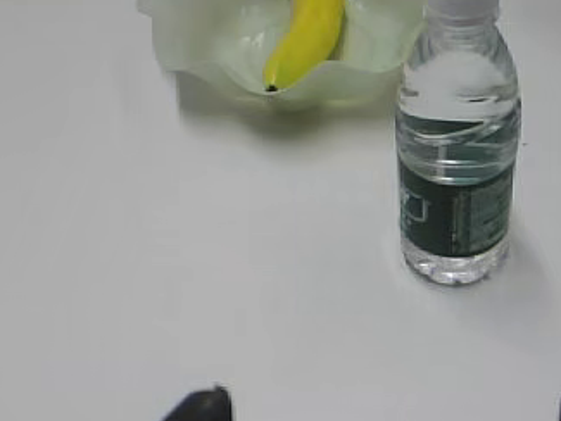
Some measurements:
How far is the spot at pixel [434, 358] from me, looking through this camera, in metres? 0.415 metres
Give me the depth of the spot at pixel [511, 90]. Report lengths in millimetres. 364 millimetres
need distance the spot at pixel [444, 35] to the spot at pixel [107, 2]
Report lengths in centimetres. 39.2 centimetres
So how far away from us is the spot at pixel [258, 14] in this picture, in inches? 25.1 inches
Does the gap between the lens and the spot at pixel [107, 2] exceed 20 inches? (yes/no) Yes
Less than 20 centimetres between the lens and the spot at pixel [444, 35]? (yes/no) No
